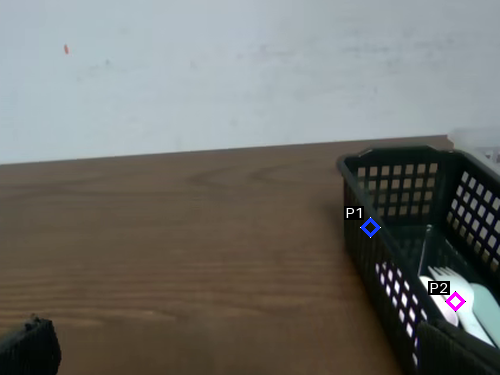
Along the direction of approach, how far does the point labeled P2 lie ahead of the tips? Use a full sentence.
The fingertips would come level with the point labeled P2 after a forward move of 6.8 inches.
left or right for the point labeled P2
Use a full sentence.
In the photo, the point labeled P2 is found to the right of the gripper.
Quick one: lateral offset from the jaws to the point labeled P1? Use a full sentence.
Centering the tool tip on the point labeled P1 calls for a sideways translation of 4.3 inches right.
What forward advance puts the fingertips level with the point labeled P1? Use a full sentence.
The forward offset of the point labeled P1 from the gripper's fingertips along the tool axis is 7.5 inches.
